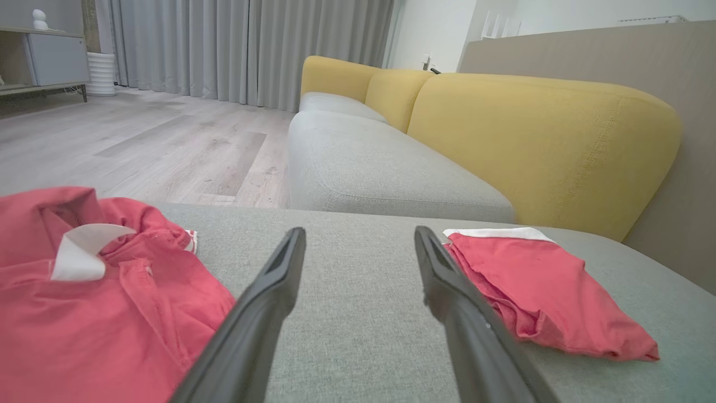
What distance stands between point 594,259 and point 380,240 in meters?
0.346

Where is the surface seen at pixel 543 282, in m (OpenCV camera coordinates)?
(0.174, 0.064, 0.255)

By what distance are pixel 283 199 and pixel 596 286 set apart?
112.4 centimetres

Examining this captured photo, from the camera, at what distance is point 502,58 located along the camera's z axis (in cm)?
136.2

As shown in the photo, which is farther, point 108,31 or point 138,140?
point 108,31

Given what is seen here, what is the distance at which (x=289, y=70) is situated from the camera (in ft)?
10.531

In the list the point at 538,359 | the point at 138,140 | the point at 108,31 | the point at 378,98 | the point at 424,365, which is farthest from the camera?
the point at 108,31

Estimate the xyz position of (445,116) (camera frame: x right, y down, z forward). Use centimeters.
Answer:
(39.0, -44.3, 123.0)

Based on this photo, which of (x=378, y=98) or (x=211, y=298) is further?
(x=378, y=98)

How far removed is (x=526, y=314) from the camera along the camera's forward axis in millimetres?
215

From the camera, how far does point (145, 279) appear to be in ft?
0.586

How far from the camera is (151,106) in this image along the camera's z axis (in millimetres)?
2337

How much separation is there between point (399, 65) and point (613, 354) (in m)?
2.972

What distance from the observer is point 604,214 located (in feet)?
2.241

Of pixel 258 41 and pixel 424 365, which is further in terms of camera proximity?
pixel 258 41

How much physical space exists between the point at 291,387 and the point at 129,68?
4.031m

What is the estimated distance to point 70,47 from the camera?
181.1 centimetres

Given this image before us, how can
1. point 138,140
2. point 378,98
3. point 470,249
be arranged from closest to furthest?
point 470,249 < point 138,140 < point 378,98

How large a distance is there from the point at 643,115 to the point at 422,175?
50.9 cm

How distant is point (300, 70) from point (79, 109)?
83.64 inches

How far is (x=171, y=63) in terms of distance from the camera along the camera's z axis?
293.0 cm

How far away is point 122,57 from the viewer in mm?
2808

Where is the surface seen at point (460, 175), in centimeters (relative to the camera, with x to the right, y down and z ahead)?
(29.1, -11.2, 78.8)
